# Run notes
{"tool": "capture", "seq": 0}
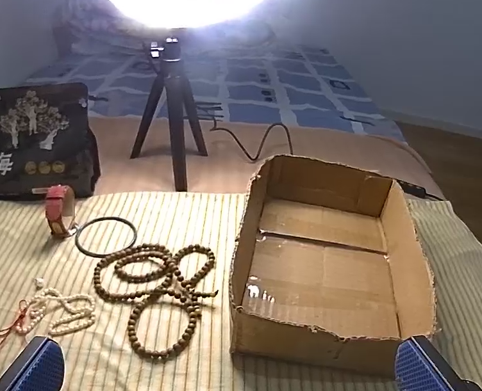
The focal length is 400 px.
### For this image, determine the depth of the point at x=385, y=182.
The camera depth at the point at x=385, y=182 is 18.5 inches.

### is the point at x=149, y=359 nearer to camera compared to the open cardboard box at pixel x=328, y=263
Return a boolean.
True

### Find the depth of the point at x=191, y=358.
The point at x=191, y=358 has a depth from the camera of 11.9 inches.

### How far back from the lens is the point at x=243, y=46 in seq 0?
The distance between the lens and the point at x=243, y=46 in seq 0 is 48.4 inches.

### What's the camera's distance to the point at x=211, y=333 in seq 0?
The picture puts the point at x=211, y=333 in seq 0 at a depth of 12.8 inches.

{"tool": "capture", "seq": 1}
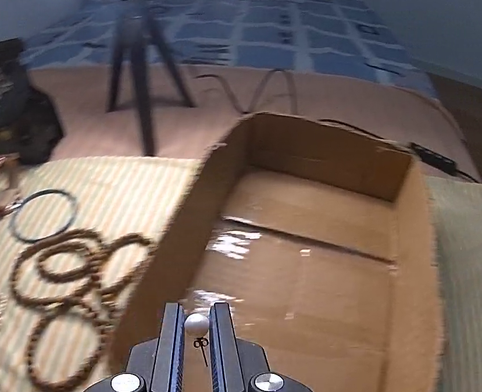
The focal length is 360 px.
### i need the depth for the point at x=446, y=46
The camera sees the point at x=446, y=46 at a depth of 56.0 inches.

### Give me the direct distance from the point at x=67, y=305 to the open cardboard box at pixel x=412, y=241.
Between the point at x=67, y=305 and the open cardboard box at pixel x=412, y=241, the distance is 10.6 inches.

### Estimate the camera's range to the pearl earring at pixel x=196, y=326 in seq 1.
Relative to the camera, the pearl earring at pixel x=196, y=326 in seq 1 sits at a depth of 4.6 inches.

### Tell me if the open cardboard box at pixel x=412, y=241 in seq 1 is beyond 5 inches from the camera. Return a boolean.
True

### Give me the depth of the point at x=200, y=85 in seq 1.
The picture puts the point at x=200, y=85 in seq 1 at a depth of 20.0 inches.

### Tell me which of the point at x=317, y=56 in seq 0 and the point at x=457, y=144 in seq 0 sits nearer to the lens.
Between the point at x=457, y=144 in seq 0 and the point at x=317, y=56 in seq 0, the nearer to the camera turns out to be the point at x=317, y=56 in seq 0.

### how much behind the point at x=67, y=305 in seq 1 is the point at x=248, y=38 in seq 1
Along the viewing axis, the point at x=248, y=38 in seq 1 lies beyond the point at x=67, y=305 in seq 1 by 18.6 inches.

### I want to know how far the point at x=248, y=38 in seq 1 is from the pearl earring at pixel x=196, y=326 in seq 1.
Measured in 3D, the distance from the point at x=248, y=38 in seq 1 to the pearl earring at pixel x=196, y=326 in seq 1 is 27.7 inches.

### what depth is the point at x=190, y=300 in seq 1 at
The distance between the lens and the point at x=190, y=300 in seq 1 is 9.7 inches.

